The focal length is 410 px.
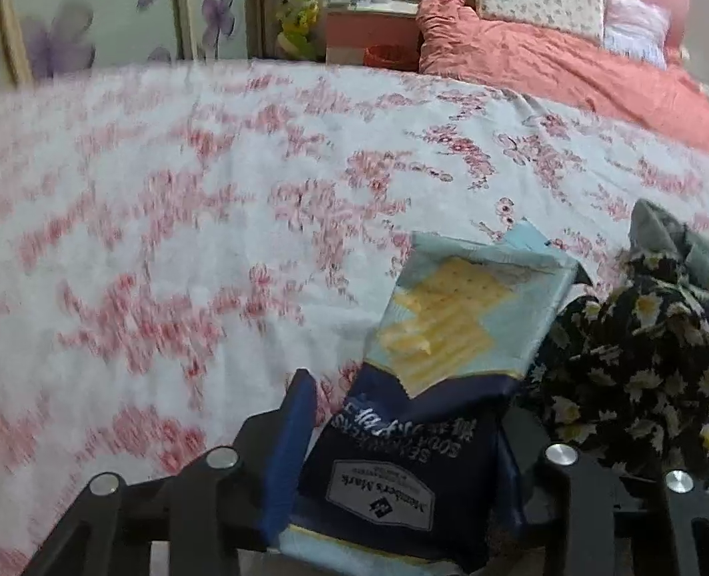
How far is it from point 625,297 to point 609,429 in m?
0.03

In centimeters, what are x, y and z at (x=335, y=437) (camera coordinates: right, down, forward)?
(-0.5, 3.8, 10.0)

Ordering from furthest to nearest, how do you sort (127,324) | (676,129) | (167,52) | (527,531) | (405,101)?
(167,52)
(676,129)
(405,101)
(127,324)
(527,531)

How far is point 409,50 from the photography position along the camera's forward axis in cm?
159.3

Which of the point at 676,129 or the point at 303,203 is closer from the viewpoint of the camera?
the point at 303,203

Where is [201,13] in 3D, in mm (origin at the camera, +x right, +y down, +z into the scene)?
(-611, -1035, 1237)

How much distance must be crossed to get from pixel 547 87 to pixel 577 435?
46.42 inches

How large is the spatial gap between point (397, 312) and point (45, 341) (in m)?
0.15

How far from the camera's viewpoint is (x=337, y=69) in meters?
0.31

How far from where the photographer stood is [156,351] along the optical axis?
14.0 cm

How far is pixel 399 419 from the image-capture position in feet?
0.31

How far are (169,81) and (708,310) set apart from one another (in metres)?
0.39

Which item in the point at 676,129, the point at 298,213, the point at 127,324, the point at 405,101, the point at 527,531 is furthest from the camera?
the point at 676,129

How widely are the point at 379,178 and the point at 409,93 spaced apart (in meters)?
0.12

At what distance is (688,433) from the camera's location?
2.74 inches

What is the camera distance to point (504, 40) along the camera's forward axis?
4.022 ft

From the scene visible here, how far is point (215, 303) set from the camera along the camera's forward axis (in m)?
0.15

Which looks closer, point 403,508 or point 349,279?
point 403,508

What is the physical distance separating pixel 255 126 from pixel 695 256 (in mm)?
263

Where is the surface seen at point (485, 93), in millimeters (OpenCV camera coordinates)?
(104, -159, 296)

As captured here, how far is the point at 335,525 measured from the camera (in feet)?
0.30

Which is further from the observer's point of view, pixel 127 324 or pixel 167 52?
pixel 167 52

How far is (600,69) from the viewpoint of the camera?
1.21 metres
